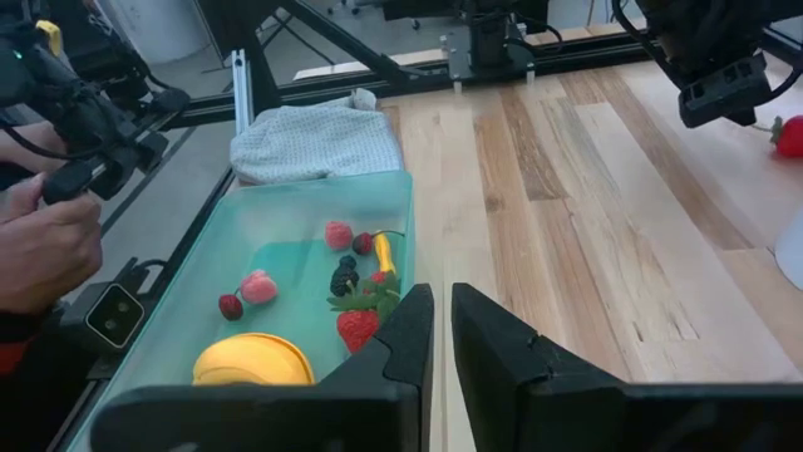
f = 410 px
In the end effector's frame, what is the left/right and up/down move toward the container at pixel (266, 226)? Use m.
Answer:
The sideways and vertical offset from the gripper's axis to the container at pixel (266, 226) is 0.152 meters left and 0.091 meters down.
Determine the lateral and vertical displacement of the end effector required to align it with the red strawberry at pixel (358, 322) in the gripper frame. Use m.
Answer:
To center the red strawberry at pixel (358, 322) on the tool axis, the gripper moves 0.039 meters left and 0.090 meters down.
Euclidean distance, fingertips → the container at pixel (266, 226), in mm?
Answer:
Measured from the fingertips, the container at pixel (266, 226) is 347 millimeters away.
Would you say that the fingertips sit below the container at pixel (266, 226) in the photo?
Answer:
Yes.
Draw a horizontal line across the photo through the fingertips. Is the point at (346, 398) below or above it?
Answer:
In the photo, the point at (346, 398) is below the fingertips.
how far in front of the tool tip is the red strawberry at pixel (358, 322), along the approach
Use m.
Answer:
The red strawberry at pixel (358, 322) lies ahead of the gripper tips, along the gripper axis, by 0.123 meters.
